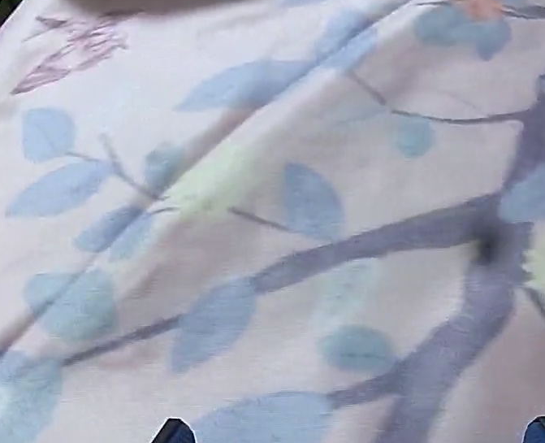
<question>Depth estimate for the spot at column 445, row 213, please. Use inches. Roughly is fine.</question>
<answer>6 inches</answer>
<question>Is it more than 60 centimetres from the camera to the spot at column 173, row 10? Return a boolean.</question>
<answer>false</answer>
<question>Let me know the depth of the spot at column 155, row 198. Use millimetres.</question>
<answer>172 millimetres</answer>
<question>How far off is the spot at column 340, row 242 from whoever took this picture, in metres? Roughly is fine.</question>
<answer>0.15 metres</answer>
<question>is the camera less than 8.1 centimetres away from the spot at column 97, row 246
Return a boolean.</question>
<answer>false</answer>
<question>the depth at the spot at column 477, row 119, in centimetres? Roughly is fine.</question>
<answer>17 centimetres</answer>
